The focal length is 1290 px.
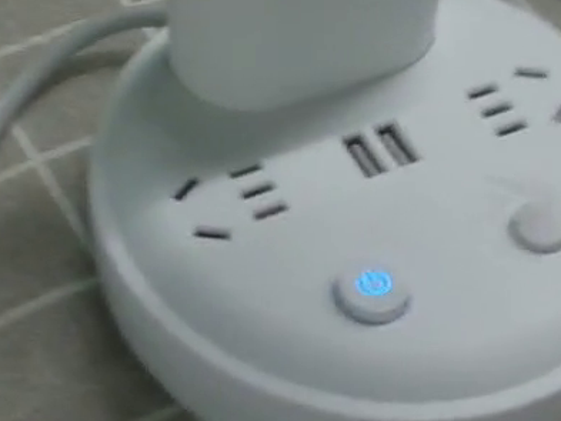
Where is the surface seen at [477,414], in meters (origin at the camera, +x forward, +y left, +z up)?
(0.271, -0.040, -0.042)

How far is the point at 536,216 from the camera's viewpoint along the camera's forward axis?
29.4 centimetres

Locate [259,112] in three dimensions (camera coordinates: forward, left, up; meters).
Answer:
(0.312, 0.005, 0.024)

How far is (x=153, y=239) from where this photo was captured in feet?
0.95

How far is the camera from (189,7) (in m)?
0.29

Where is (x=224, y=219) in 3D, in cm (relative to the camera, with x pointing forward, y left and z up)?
(29.3, 1.3, -0.2)

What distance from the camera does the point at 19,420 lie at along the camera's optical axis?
291mm

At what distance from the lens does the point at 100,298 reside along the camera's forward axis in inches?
12.27

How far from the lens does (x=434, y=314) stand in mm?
280

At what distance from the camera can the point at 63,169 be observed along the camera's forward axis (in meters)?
0.34

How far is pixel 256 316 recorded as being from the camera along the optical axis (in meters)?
0.28

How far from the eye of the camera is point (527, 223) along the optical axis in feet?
0.96
